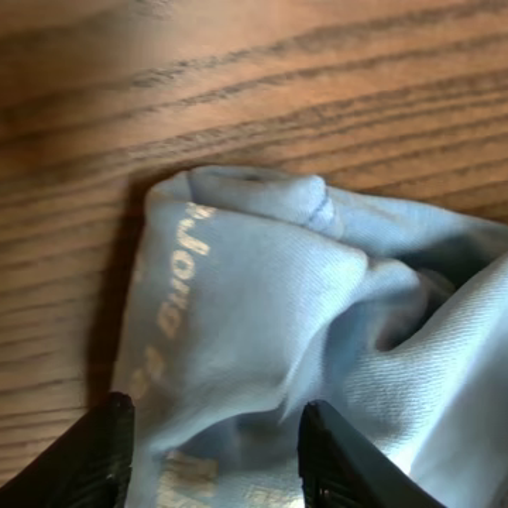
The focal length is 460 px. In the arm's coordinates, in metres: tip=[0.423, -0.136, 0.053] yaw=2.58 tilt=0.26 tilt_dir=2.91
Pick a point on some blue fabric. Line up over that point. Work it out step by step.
Blue fabric: pixel (474, 332)
Spot straight below the gripper: (186, 336)
Error right in the picture: about 0.085 m
Error up in the picture: about -0.003 m
Picture right, in the arm's axes = (cos(yaw), sin(yaw)) = (cos(2.58), sin(2.58)) = (-0.846, 0.533)
Picture up, in the arm's axes = (-sin(yaw), cos(yaw)) = (-0.533, -0.846)
Move = error right * picture right + error up * picture up = 0.085 * (-0.846, 0.533) + (-0.003) * (-0.533, -0.846) = (-0.070, 0.048) m
New position = tip + move = (0.423, -0.136) + (-0.070, 0.048) = (0.353, -0.088) m
Length of the move = sqrt((-0.070)^2 + 0.048^2) = 0.085 m
Already lined up (within 0.02 m)? 0.085 >= 0.02, so no
